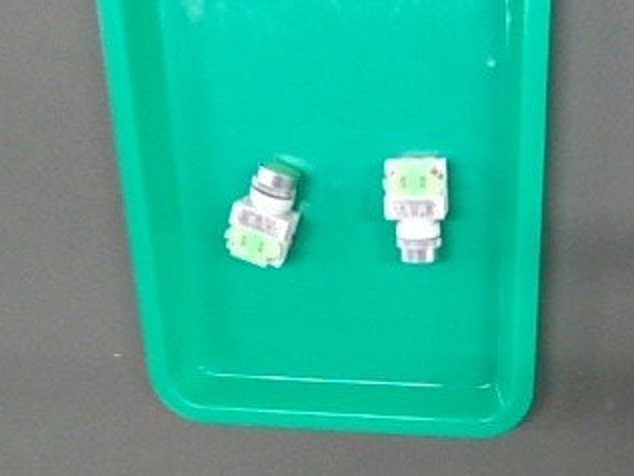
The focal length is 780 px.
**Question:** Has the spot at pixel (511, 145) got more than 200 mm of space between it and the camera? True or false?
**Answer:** true

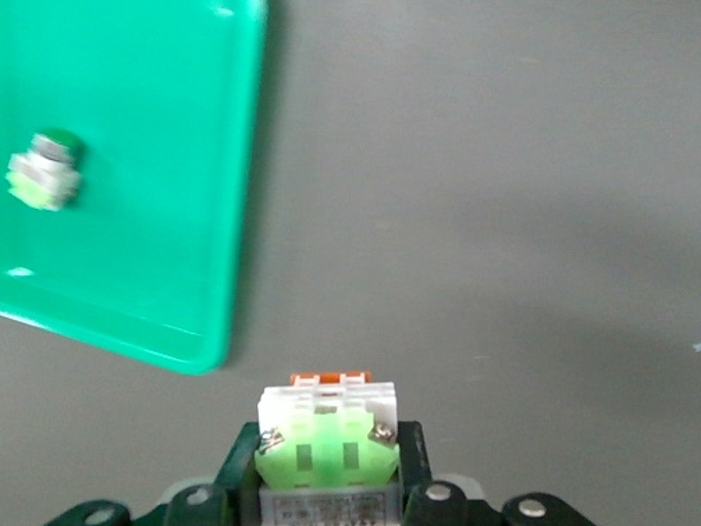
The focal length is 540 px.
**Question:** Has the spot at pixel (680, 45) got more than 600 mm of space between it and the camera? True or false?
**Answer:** false

